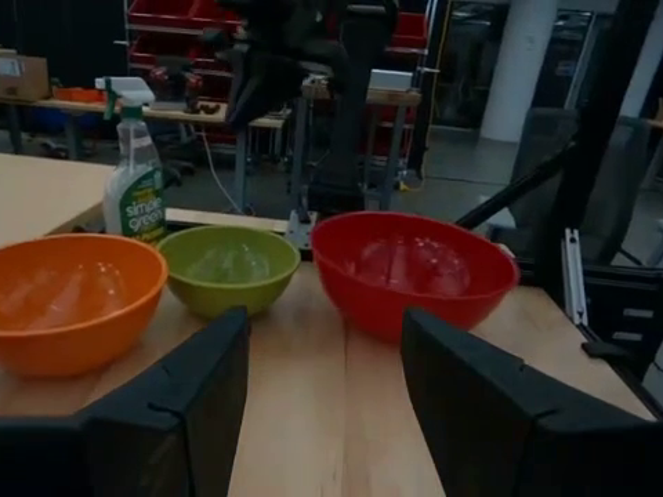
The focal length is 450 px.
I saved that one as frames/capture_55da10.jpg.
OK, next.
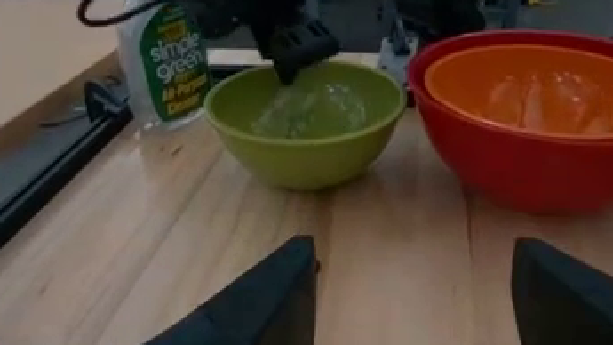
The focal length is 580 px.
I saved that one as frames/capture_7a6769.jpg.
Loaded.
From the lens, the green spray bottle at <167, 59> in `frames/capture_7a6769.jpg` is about 645 mm away.
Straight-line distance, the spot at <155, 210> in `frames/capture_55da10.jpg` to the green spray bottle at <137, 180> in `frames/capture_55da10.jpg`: 60 mm.
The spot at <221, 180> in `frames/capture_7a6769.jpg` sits 579 mm from the camera.
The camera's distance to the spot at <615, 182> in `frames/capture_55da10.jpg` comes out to 1745 mm.
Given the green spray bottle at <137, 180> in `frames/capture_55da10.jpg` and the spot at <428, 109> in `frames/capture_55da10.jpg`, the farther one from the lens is the spot at <428, 109> in `frames/capture_55da10.jpg`.
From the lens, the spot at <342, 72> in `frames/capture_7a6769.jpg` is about 606 mm away.
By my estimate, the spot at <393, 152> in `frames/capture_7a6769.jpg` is 606 mm from the camera.
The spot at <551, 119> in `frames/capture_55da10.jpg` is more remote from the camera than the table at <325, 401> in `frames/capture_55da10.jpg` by 1275 mm.
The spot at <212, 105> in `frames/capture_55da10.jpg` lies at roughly 2811 mm from the camera.
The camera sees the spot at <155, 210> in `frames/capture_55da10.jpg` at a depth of 678 mm.
